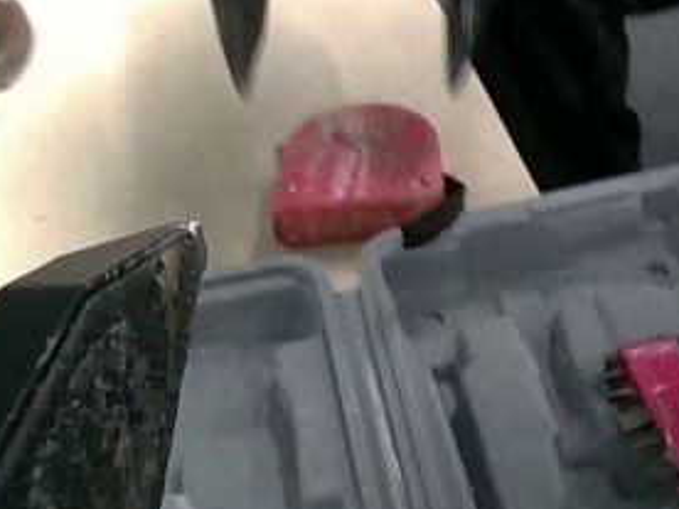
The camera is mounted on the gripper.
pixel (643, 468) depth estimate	237 mm.
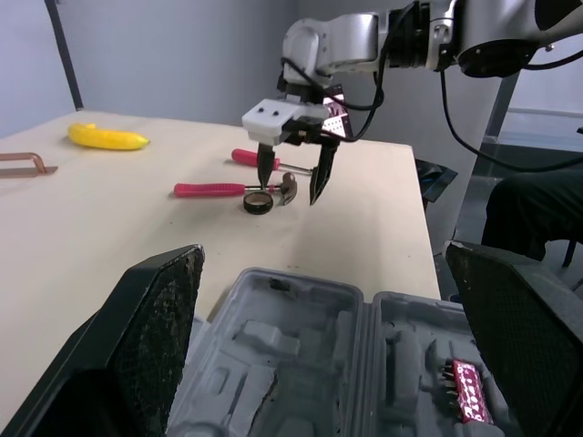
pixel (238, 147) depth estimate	669 mm.
